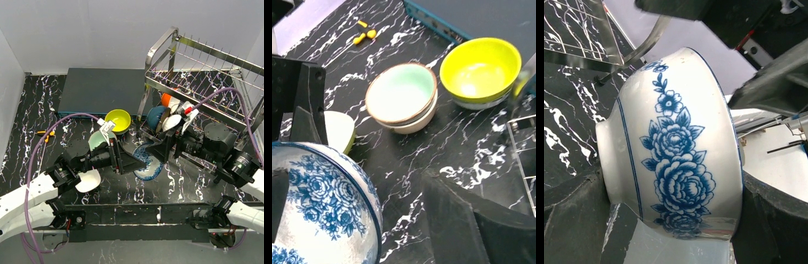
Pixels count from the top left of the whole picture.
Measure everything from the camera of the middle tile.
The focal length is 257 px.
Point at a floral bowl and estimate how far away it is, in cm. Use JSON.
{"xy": [317, 229], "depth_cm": 21.7}
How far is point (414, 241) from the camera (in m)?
0.385
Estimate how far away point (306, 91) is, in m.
0.225
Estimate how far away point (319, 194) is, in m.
0.217
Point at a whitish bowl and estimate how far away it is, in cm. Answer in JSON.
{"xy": [339, 130], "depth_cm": 47.4}
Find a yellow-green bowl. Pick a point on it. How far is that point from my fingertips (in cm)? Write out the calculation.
Where the fingertips would meet: at (353, 173), depth ≈ 14.9 cm
Yellow-green bowl: at (479, 69), depth ≈ 42.7 cm
Ahead = object depth - fingertip depth = 42.7 - 14.9 = 27.8 cm
Right of the fingertips ≈ 19.7 cm
Down from the fingertips ≈ -14.0 cm
Distance = √(ahead² + right² + down²) = √(27.8² + 19.7² + (-14.0)²) = 36.8 cm
